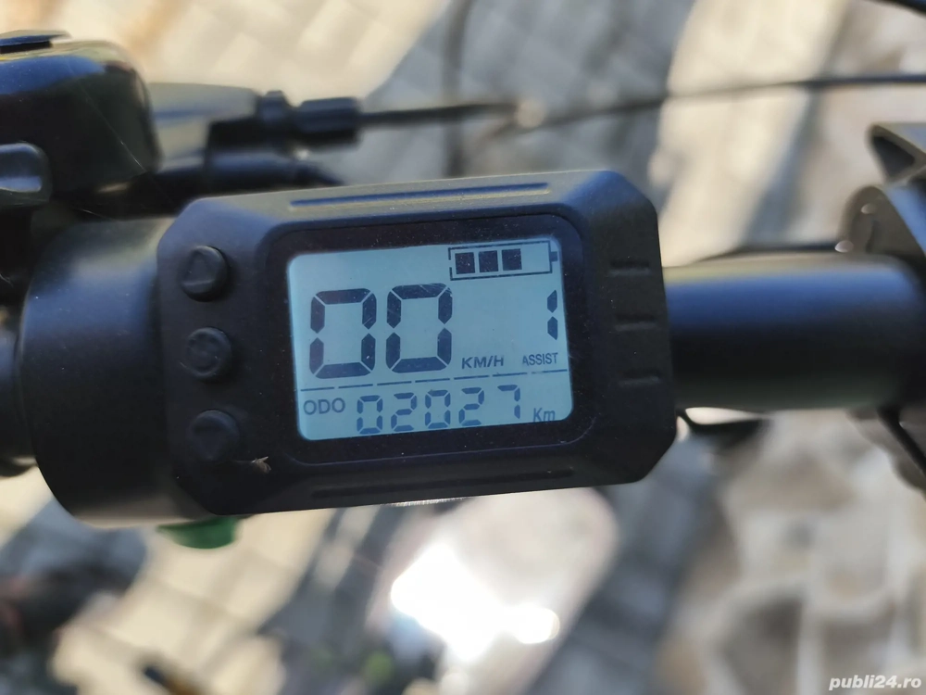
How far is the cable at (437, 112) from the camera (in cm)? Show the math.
Edges: (359, 120), (517, 106)
Physical size ≈ 4.1 cm
Size in pixels = √((517 − 359)² + (120 − 106)²) = 159 px
Focal length ≈ 620 px
Depth = focal length × physical size / size in pixels = 620 × 4.1 / 159 = 16.0 cm
